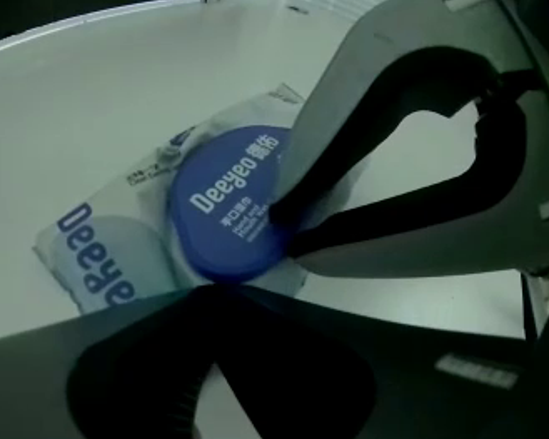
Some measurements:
Camera-wise, point (176, 60) or the blue lid at (222, 199), which is closer? Answer in a sentence.
Answer:
The closer one is the blue lid at (222, 199).
depth from camera for point (267, 39)
(Unit: centimetres) Tell me briefly.
Answer:
Roughly 31.1cm from the viewpoint.
Please determine how far apart point (15, 162) and the blue lid at (222, 199) are. (Unit: centimetres) Tell me briefly.
Answer:
14.1cm or so.
Tell me the distance between the camera and point (214, 85). (Unit: centimetres) Tell me briefly.
Answer:
Close to 20.9cm.
Checking: how far is point (166, 222) from my camera right now? (Unit: centimetres) Answer in a sentence.
Answer:
It's 11.0cm away.
distance from camera to point (127, 159)? (Unit: centimetres) Answer in a sentence.
Answer:
I'd say 13.9cm.
